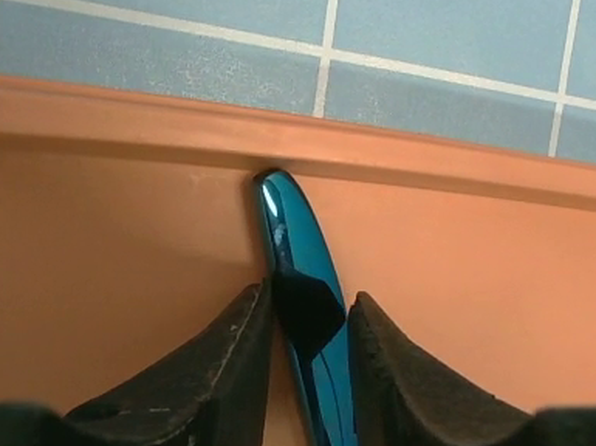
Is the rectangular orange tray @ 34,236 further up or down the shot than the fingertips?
up

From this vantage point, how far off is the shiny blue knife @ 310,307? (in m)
0.148

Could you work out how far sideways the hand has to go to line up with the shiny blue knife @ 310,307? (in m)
0.001 to the right

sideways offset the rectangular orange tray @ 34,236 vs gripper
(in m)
0.059 to the left

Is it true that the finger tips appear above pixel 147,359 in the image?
yes

